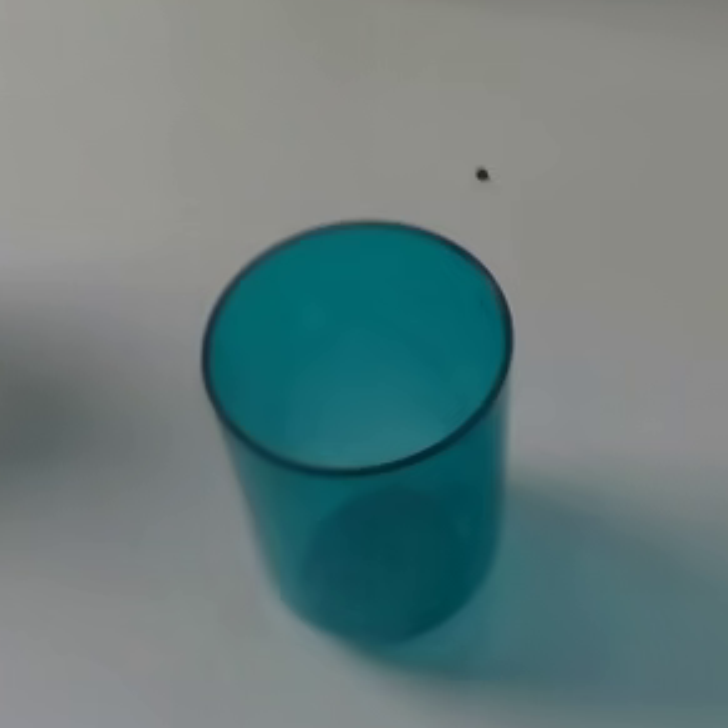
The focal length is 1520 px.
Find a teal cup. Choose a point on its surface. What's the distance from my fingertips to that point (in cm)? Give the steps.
Where the fingertips would meet: at (477, 542), depth ≈ 12.0 cm
Teal cup: at (361, 424), depth ≈ 41.4 cm
Forward = object depth − fingertip depth = 41.4 − 12.0 = 29.4 cm
Right of the fingertips ≈ -2.5 cm
Down from the fingertips ≈ 4.1 cm
Straight-line distance = √(forward² + right² + down²) = √(29.4² + (-2.5)² + 4.1²) = 29.8 cm
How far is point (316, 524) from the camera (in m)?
0.34
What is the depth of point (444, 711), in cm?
38.0
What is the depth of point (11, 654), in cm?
39.1
